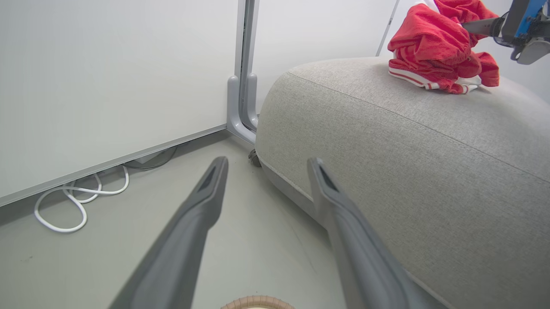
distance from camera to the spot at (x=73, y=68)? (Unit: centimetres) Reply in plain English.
The distance from the camera to the spot at (x=73, y=68) comes out to 36.7 centimetres.
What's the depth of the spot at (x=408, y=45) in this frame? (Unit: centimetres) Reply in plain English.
The spot at (x=408, y=45) appears at a camera distance of 32.5 centimetres.
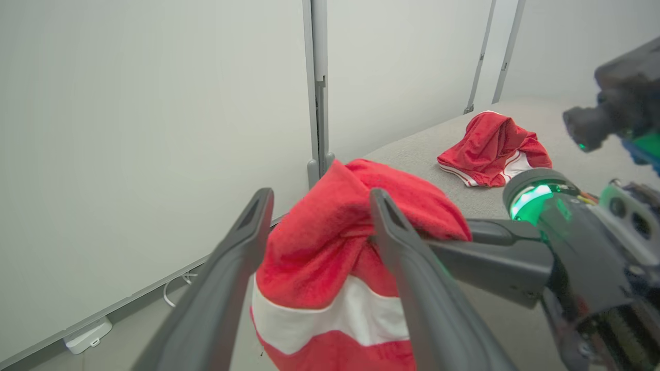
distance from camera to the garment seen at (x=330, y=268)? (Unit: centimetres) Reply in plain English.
The distance from the camera to the garment seen at (x=330, y=268) comes out to 12.4 centimetres.
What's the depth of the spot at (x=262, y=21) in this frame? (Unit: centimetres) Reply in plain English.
The spot at (x=262, y=21) appears at a camera distance of 57.7 centimetres.
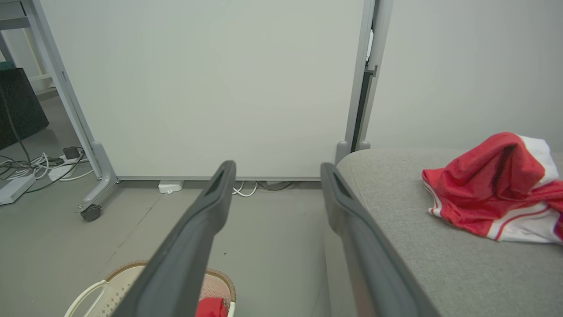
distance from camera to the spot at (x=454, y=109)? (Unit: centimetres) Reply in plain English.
The distance from the camera to the spot at (x=454, y=109) comes out to 70.1 centimetres.
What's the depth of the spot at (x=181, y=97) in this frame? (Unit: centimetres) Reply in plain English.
The spot at (x=181, y=97) appears at a camera distance of 71.7 centimetres.
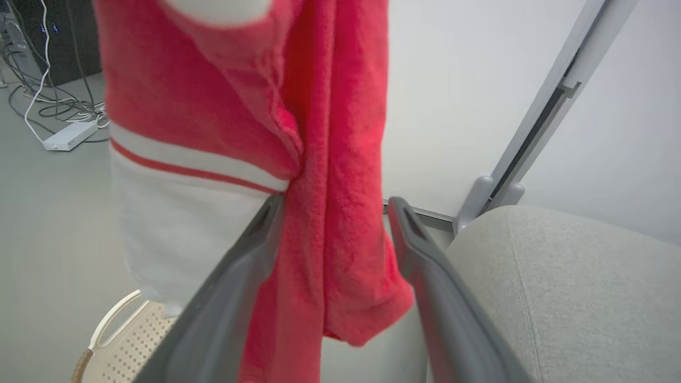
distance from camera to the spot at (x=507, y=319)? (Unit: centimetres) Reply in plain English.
The distance from the camera to the spot at (x=507, y=319) comes out to 28.1 centimetres.
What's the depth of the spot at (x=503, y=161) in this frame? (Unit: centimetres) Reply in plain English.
The spot at (x=503, y=161) appears at a camera distance of 63.6 centimetres.
